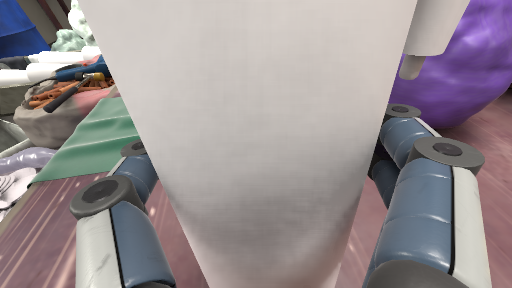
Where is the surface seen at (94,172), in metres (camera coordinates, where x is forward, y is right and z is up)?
(0.327, -0.259, -0.046)

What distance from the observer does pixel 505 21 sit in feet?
0.825

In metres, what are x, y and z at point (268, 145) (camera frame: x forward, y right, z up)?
(0.050, 0.003, 0.000)

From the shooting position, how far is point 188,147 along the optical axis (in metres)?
0.054

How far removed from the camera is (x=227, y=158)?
0.175 feet

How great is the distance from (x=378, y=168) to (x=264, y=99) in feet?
0.279

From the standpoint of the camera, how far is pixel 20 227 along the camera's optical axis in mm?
266

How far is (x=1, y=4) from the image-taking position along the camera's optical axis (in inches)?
65.06

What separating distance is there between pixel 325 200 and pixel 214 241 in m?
0.048

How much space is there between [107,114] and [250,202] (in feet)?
1.721

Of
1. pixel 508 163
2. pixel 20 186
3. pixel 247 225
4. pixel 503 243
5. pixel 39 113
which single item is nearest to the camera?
pixel 247 225

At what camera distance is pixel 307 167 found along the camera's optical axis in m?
0.057

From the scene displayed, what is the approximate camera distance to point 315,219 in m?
0.074

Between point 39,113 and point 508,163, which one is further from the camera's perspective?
point 39,113

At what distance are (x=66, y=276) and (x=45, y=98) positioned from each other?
0.802 metres

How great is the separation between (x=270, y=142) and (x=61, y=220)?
1.163 feet

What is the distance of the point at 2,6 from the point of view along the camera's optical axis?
5.442ft

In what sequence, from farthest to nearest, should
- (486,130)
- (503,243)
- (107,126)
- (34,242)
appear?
(107,126)
(486,130)
(34,242)
(503,243)

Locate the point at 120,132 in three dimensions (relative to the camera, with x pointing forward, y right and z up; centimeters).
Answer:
(40.4, -26.8, 2.3)

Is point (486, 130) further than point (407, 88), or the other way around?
point (486, 130)

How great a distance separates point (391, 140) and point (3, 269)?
39.4 centimetres

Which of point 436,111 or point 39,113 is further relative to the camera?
point 39,113

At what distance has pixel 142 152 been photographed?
10.1cm
